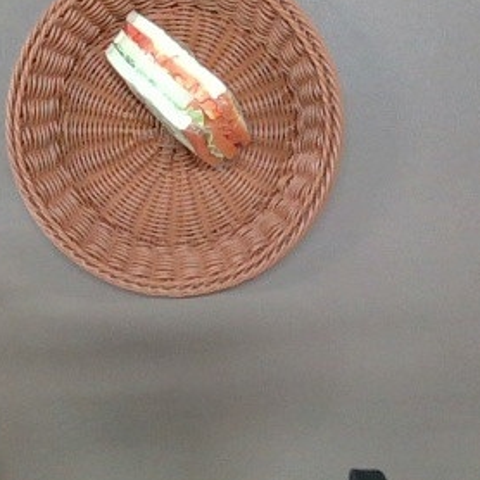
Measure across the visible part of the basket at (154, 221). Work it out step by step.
Physical size ≈ 28.8 cm
Opposite edges: (9, 123), (341, 123)
Size in the image = 341 - 9 = 332 px
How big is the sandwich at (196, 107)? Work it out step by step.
Physical size ≈ 14.8 cm
Opposite edges: (120, 31), (240, 151)
Size in the image = √((240 - 120)² + (151 - 31)²) = 170 px
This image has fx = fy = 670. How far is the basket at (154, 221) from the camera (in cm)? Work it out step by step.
Depth = focal length × physical size / size in the image = 670 × 28.8 / 332 = 58.1 cm
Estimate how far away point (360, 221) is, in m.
0.646
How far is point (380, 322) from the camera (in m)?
0.664
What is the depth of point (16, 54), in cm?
62.4
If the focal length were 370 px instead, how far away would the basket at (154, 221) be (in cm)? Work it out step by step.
Depth = focal length × physical size / size in the image = 370 × 28.8 / 332 = 32.1 cm
